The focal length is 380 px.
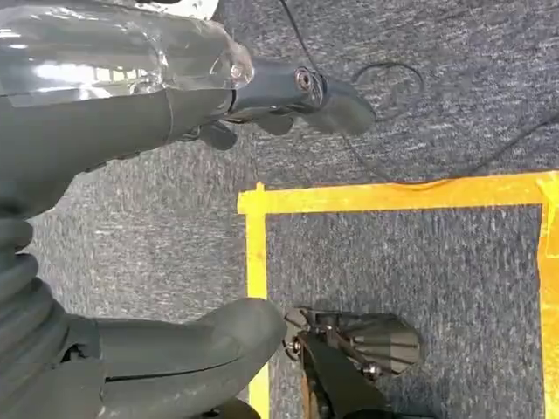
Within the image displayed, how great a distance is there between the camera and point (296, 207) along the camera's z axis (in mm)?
660

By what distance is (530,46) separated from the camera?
0.52m

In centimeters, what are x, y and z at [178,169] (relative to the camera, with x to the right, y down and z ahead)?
(-20.8, -8.2, 78.3)

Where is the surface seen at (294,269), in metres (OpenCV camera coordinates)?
(0.027, 0.105, 0.655)

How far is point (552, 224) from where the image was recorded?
19.50 inches

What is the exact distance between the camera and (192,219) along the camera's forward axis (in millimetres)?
759

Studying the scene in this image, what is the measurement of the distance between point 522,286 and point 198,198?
574mm

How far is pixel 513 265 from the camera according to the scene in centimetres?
51.2

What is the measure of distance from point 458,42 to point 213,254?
1.823ft

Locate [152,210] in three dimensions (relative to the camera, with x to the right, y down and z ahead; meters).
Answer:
(-0.270, 0.003, 0.808)

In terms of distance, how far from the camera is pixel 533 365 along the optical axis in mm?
494

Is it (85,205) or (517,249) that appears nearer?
(517,249)

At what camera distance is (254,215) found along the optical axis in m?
0.70

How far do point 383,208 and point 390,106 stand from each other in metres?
0.17

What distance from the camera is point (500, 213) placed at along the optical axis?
52.2 centimetres

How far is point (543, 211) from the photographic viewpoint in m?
0.50

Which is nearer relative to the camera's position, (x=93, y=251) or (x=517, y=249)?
(x=517, y=249)

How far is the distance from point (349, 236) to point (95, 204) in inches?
24.02

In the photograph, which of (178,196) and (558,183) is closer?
(558,183)

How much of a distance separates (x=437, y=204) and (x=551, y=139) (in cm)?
17.5

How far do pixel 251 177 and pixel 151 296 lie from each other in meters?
0.34
